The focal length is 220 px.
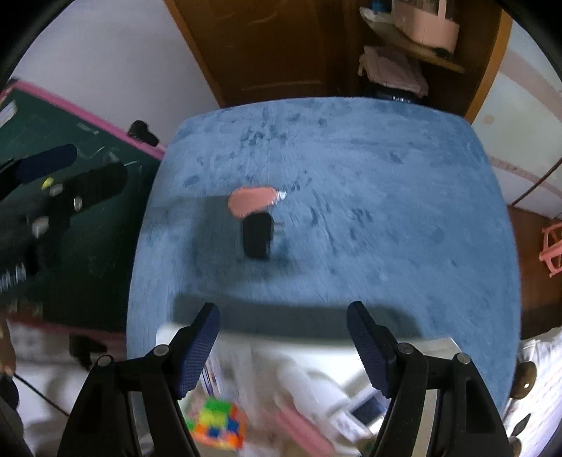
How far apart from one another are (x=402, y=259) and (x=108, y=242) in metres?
0.56

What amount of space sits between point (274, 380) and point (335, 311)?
0.11m

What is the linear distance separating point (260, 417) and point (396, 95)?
3.494ft

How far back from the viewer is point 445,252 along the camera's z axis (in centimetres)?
23.0

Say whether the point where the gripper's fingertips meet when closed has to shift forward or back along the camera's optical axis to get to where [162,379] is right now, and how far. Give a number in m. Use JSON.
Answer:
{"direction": "back", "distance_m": 0.073}

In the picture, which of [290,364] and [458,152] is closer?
[290,364]

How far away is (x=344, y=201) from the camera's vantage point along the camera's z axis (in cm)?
27.4

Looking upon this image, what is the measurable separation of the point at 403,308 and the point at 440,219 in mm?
135

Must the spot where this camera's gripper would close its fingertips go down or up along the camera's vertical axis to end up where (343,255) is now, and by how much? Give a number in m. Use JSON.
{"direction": "up", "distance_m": 0.028}

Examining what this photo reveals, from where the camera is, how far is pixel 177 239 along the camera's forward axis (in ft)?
1.00

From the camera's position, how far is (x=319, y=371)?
0.22 meters

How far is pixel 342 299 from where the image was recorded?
0.792 feet

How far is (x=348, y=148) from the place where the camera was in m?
0.30

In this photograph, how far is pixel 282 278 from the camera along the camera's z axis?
26.0 centimetres

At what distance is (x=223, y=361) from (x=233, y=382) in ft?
0.09

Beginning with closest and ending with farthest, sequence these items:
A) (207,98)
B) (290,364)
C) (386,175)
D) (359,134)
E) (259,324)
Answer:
(290,364), (259,324), (386,175), (359,134), (207,98)

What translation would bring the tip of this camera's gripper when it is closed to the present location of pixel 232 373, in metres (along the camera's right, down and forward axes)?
(-0.053, 0.089, 0.060)

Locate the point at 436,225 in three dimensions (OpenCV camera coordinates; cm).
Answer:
(20.7, -3.1, 24.1)

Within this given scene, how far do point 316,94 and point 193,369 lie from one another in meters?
1.44

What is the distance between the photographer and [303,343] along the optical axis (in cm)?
23.4

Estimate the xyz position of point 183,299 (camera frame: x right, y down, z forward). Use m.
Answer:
(-0.141, 0.072, 0.276)

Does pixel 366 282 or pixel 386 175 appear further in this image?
pixel 386 175

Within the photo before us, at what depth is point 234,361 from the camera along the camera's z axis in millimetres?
188

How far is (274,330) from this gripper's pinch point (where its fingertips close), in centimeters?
13.1

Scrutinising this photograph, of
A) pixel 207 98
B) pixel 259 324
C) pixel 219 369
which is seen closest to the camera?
pixel 219 369

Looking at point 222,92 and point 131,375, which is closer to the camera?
point 131,375

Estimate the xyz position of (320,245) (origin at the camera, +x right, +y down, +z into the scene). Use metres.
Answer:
(0.044, -0.004, 0.264)
